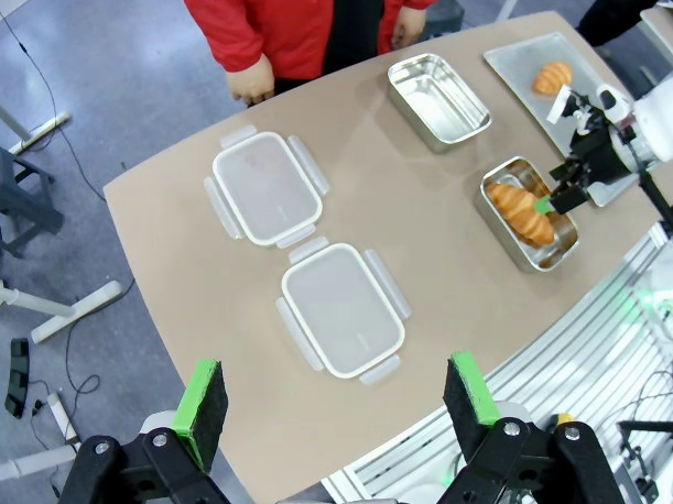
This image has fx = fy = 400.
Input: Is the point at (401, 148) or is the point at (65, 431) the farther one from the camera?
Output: The point at (65, 431), I'd say.
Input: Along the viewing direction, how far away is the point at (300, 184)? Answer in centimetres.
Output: 63.8 cm, roughly.
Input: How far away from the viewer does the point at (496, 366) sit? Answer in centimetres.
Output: About 58.3 cm from the camera.
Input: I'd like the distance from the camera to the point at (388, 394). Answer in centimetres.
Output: Somewhere near 56.3 cm.
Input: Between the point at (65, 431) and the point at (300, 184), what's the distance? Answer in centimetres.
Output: roughly 145.9 cm
